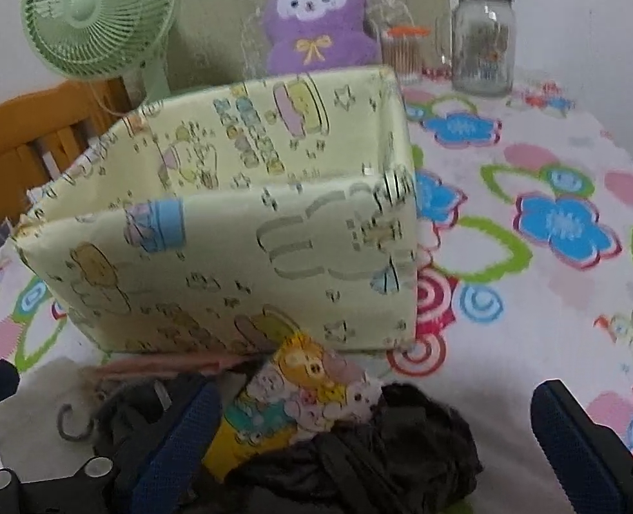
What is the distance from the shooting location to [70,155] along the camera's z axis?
689mm

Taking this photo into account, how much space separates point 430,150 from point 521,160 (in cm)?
8.2

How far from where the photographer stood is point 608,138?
0.323 m

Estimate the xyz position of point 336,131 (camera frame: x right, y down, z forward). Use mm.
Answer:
(12, -85, 261)

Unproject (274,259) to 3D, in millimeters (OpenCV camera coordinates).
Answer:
(-16, 1, 147)

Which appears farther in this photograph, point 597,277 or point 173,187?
point 173,187

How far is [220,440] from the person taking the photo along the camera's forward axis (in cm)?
13.3

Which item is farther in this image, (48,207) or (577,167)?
(577,167)

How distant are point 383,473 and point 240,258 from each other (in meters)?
0.091

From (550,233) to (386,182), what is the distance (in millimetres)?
169

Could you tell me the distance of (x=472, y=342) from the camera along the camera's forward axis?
184mm

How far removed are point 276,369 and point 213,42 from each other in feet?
1.908

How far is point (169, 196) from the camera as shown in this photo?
30.1 cm

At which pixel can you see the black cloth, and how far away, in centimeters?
(340, 483), 10.2 centimeters

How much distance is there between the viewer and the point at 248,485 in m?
0.107

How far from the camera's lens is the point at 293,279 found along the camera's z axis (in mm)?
154

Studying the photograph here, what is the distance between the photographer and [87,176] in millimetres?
214

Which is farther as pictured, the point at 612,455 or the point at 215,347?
the point at 215,347
